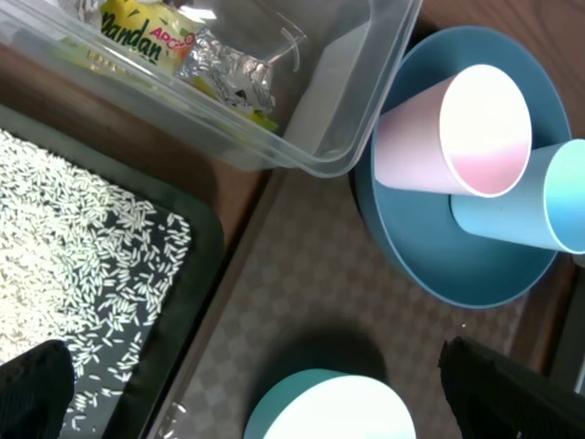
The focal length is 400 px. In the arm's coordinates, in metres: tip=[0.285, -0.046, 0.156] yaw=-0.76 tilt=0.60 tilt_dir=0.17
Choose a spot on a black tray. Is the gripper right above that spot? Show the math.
Black tray: at (171, 334)
Spot straight below the gripper: (152, 276)
Offset right in the image ≈ 0.013 m
Offset up in the image ≈ -0.036 m
Image right, in the arm's axes = (cos(yaw), sin(yaw)) = (cos(-0.76), sin(-0.76)) = (0.725, -0.689)
Image up, in the arm's axes = (-sin(yaw), cos(yaw)) = (0.689, 0.725)
Move = offset right · image right + offset up · image up = 0.013 · (0.725, -0.689) + (-0.036) · (0.689, 0.725) = (-0.015, -0.035) m
Target = tip + move = (0.285, -0.046) + (-0.015, -0.035) = (0.270, -0.081) m
Distance to move = √((-0.015)² + (-0.035)²) = 0.038 m
Lined up (within 0.02 m)? 0.038 ≥ 0.02, so no
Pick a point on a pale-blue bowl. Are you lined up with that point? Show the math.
Pale-blue bowl: at (477, 272)
Spot straight below the gripper: (152, 276)
Offset right in the image ≈ 0.252 m
Offset up in the image ≈ -0.004 m
Image right, in the arm's axes = (cos(yaw), sin(yaw)) = (cos(-0.76), sin(-0.76)) = (0.725, -0.689)
Image up, in the arm's axes = (-sin(yaw), cos(yaw)) = (0.689, 0.725)
Move = offset right · image right + offset up · image up = 0.252 · (0.725, -0.689) + (-0.004) · (0.689, 0.725) = (0.180, -0.177) m
Target = tip + move = (0.285, -0.046) + (0.180, -0.177) = (0.465, -0.223) m
Distance to move = √(0.180² + (-0.177)²) = 0.252 m
Lined up (within 0.02 m)? 0.252 ≥ 0.02, so no
